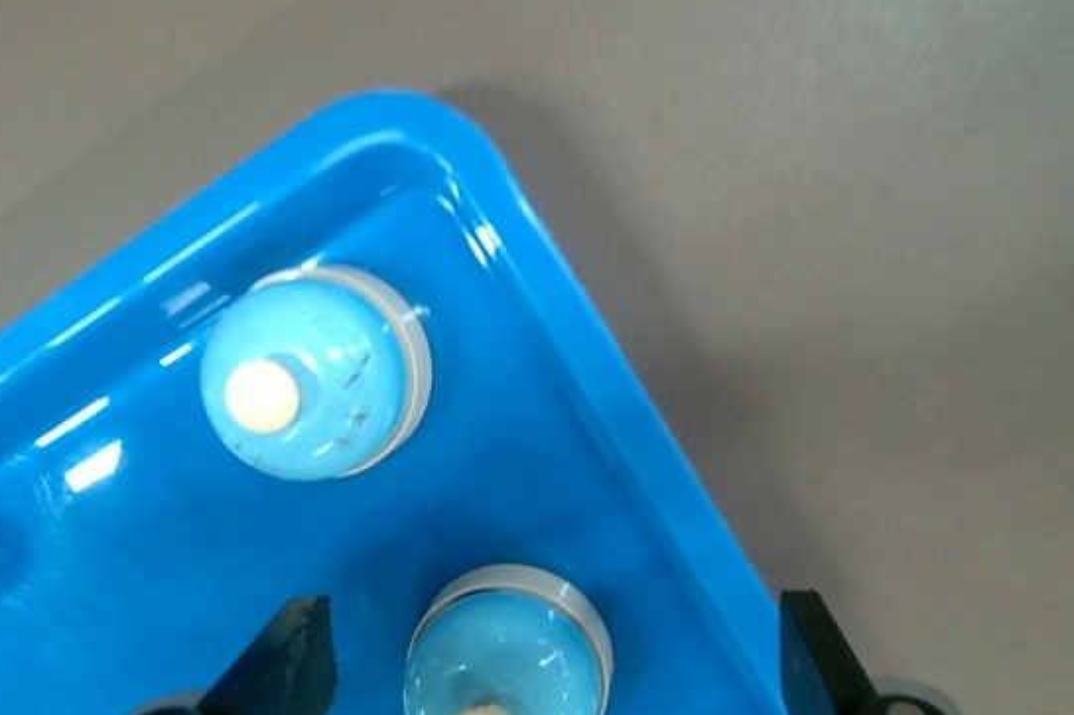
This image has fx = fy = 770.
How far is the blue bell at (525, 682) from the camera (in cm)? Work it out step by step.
Real size ≈ 5.9 cm
Edge pixels: (407, 664), (608, 695)
Size in pixels = sqrt((608 - 407)^2 + (695 - 664)^2) = 203 px
Depth = focal length * real size / size in pixels = 770 * 5.9 / 203 = 22.4 cm
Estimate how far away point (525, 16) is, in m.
0.224
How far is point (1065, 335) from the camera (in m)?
0.221
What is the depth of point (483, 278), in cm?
23.3
